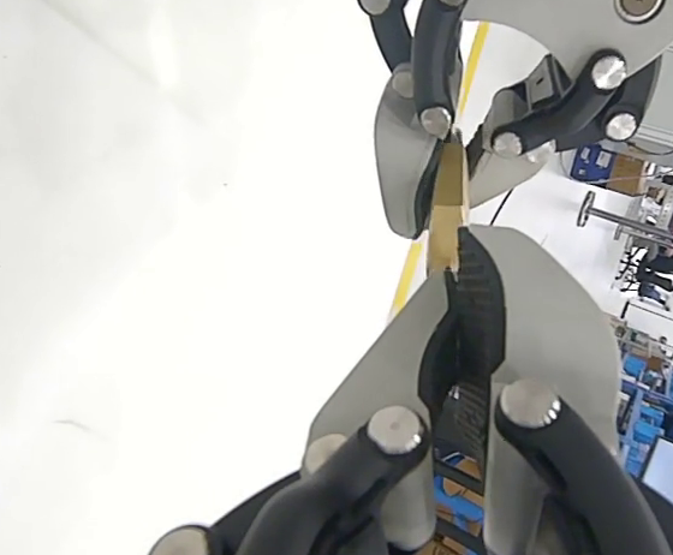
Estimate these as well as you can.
depth at the spot at pixel (631, 159) = 335.6 centimetres.
straight-line distance the spot at pixel (227, 30) to the spot at pixel (150, 251) = 11.8 centimetres.
true distance the spot at pixel (42, 502) to the spot at pixel (70, 113) = 20.0 centimetres.
the spot at pixel (656, 401) / the spot at pixel (296, 46) distance = 554.4 centimetres.
distant one of the spot at pixel (70, 113), the spot at pixel (150, 251) = The spot at pixel (150, 251).
lens-to-spot at pixel (296, 46) distance = 32.9 centimetres.
the spot at pixel (42, 502) range from camera = 31.2 centimetres.
the spot at pixel (227, 30) camera depth = 29.0 centimetres.
